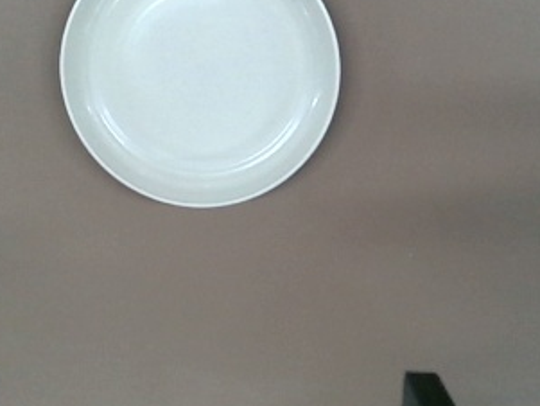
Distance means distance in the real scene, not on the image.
- What's the straight distance from the spot at (273, 196) over to the spot at (4, 245)?
- 21.8 centimeters
- Let me check the distance from the spot at (139, 304) to the spot at (314, 35).
- 25.8 centimeters
- Is the spot at (433, 254) nearer to the camera than the spot at (314, 35), or the other way round?
- The spot at (314, 35)
- How far back from the lens is the spot at (4, 245)?
- 55.2 centimeters
- Please tell me the depth of the spot at (173, 212) as seen from the camera.
- 54.5 centimeters
